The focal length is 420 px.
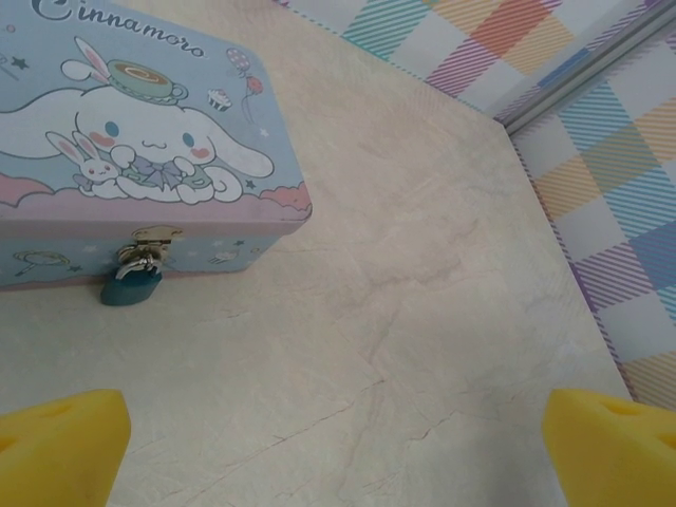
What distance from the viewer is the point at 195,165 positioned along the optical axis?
200 millimetres

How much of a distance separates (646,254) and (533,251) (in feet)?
0.675

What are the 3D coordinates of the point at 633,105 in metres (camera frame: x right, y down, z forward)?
(0.496, -0.247, 0.676)

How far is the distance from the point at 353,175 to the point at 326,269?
4.81 inches

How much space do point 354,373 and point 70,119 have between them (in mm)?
229

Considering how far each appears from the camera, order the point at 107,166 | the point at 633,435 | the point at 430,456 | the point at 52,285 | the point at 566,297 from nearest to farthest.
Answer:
the point at 633,435 → the point at 107,166 → the point at 52,285 → the point at 430,456 → the point at 566,297

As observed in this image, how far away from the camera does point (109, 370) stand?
20.6 cm

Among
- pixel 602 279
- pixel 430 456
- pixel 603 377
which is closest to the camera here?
pixel 430 456

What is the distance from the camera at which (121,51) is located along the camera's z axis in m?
0.202

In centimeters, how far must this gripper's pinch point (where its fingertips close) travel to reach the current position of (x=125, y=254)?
14.4

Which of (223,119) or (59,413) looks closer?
(59,413)

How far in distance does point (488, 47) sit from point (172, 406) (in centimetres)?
66.4

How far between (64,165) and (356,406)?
0.738 feet

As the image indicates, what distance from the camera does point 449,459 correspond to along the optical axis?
319 mm

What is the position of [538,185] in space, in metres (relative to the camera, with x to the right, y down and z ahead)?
(0.393, -0.132, 0.785)

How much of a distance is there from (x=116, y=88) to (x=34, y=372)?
0.446 feet

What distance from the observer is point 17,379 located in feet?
0.599

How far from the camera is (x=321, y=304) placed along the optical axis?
0.310m

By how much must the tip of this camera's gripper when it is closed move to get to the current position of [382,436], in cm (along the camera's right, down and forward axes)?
(3.5, 9.3, 19.8)

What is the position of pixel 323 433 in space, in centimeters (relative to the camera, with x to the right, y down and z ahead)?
(-0.5, 11.4, 26.4)

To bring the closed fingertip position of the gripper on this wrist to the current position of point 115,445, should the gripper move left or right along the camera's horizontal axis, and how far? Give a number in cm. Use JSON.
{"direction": "left", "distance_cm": 4.8}

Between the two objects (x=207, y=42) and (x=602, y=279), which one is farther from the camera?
(x=602, y=279)

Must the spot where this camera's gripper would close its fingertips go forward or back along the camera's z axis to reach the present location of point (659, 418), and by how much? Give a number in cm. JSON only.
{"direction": "back", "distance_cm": 1.9}

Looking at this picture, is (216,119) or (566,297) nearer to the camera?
(216,119)

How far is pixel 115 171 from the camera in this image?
0.568ft

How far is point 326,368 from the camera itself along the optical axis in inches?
11.31

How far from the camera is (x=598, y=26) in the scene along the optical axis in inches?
25.80
